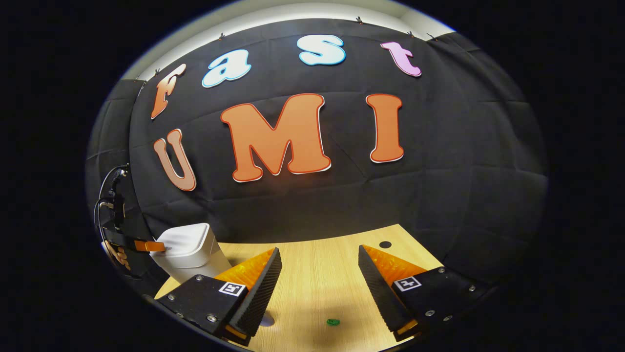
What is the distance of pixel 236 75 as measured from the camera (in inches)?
15.40

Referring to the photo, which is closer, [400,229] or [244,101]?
[244,101]

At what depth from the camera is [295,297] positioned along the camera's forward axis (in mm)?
321

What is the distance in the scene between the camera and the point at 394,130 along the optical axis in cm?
46.8

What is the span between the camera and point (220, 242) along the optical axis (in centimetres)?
60.1

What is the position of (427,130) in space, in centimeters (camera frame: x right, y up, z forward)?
(45.8, 22.8, 47.6)

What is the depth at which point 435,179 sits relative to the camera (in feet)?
1.737

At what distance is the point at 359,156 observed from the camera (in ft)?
1.602

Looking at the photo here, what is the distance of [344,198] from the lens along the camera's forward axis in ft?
1.749

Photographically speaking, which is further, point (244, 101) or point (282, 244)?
point (282, 244)

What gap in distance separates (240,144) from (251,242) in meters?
0.458

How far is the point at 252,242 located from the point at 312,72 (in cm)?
78.0

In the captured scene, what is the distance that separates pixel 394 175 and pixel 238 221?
626mm

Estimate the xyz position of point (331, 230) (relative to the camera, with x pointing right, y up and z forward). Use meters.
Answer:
(0.071, -0.221, 0.578)

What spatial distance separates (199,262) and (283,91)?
0.587 m

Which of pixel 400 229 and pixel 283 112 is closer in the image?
pixel 283 112

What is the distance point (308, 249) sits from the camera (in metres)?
0.548

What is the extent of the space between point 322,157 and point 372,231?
16.25 inches

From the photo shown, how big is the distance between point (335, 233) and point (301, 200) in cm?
21.6

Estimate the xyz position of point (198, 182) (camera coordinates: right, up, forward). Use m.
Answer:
(-0.436, -0.009, 0.484)

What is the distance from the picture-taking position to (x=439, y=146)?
19.42 inches
